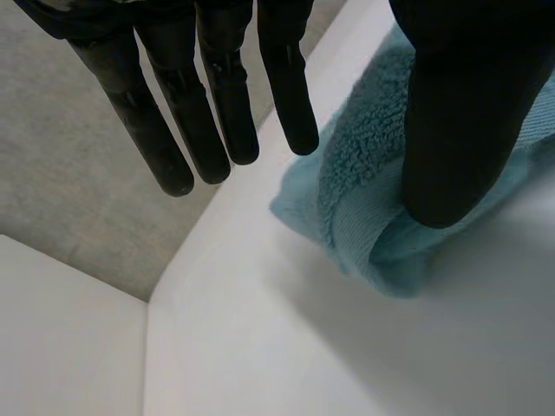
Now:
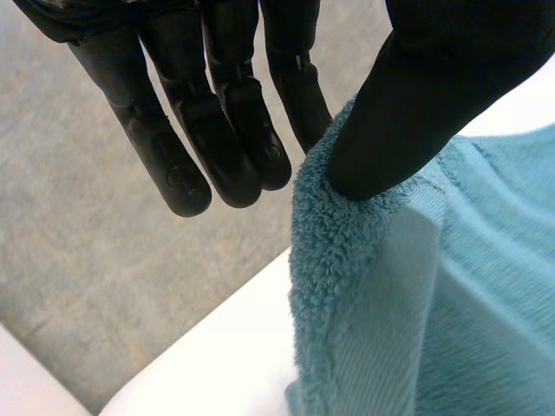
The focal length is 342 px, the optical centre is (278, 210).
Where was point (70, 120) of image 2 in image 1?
[17, 63]
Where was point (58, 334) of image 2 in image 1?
[93, 252]
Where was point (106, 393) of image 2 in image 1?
[149, 286]
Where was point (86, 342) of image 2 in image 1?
[117, 252]
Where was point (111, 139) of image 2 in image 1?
[63, 71]
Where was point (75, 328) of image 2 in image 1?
[104, 244]
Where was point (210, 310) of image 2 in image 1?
[209, 200]
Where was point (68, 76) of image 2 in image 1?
out of view
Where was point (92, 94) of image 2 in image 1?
[25, 29]
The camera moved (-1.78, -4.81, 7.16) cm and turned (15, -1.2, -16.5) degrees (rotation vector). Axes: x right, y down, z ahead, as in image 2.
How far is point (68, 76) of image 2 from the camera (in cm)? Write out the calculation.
Match in image 1: out of view, so can't triangulate
Depth: about 45.5 cm
